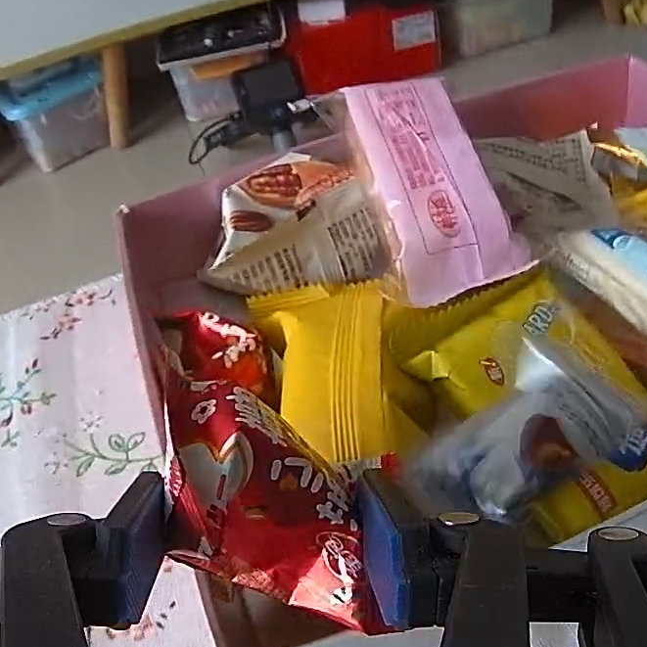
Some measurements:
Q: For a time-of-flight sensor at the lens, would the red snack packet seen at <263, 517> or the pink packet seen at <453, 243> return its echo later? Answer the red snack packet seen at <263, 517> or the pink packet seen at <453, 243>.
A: the pink packet
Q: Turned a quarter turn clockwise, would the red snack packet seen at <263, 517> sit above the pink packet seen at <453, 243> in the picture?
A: yes
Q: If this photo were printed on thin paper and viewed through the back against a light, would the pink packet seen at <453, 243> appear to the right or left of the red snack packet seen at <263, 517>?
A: left
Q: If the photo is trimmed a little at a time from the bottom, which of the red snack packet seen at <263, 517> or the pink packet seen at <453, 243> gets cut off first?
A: the red snack packet
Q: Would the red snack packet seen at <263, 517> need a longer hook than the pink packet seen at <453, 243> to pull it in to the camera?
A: no
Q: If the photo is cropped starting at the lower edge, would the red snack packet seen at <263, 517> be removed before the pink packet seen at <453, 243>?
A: yes
